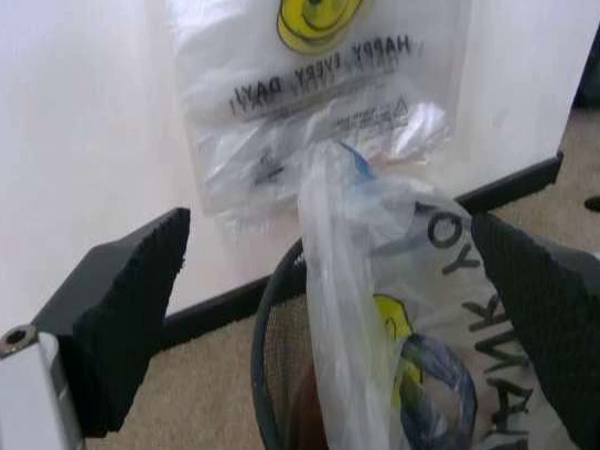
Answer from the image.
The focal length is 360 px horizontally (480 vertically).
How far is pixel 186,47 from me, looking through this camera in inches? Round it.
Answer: 13
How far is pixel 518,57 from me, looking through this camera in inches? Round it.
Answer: 22
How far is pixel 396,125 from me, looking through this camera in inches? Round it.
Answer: 18
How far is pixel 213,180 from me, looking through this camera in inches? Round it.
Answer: 15
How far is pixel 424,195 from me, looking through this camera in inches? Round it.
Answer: 13
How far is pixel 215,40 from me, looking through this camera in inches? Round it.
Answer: 14
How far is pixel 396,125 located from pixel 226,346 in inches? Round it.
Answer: 14
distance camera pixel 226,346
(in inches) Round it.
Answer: 22
